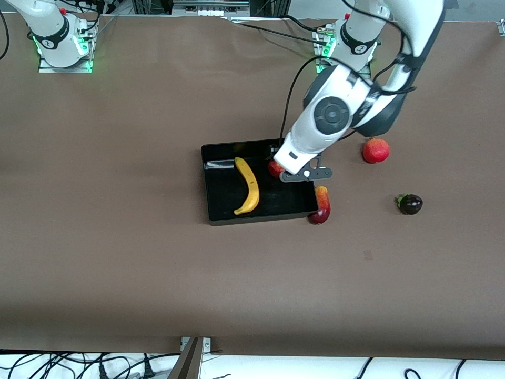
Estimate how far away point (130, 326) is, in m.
0.979
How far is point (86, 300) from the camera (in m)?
1.003
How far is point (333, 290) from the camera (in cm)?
101.4
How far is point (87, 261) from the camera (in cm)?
103.9
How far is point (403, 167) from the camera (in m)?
1.139
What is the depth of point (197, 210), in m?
1.092
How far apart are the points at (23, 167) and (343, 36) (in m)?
1.158
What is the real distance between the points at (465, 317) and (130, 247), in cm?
100.2
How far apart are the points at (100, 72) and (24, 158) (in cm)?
40.8
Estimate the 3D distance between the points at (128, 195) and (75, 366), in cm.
51.1
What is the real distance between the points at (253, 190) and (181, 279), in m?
0.351
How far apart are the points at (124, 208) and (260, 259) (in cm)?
45.3
